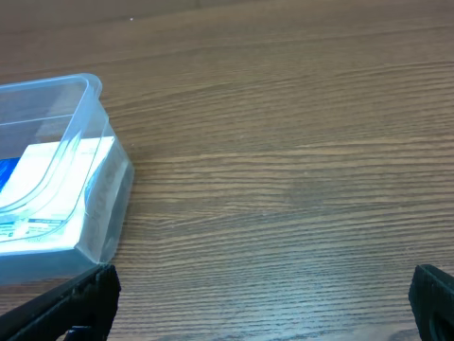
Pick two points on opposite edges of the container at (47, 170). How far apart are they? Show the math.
Actual span ≈ 15.6 cm
Edges: (28, 81), (53, 277)
Apparent span = √((53 − 28)² + (277 − 81)²) = 198 px
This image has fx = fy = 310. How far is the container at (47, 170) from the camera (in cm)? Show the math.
Distance = focal length × actual span / apparent span = 310 × 15.6 / 198 = 24.4 cm
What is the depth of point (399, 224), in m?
0.233
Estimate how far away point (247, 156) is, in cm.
29.9
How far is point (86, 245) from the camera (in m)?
0.217
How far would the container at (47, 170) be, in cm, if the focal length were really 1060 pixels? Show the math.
Distance = focal length × actual span / apparent span = 1060 × 15.6 / 198 = 83.5 cm
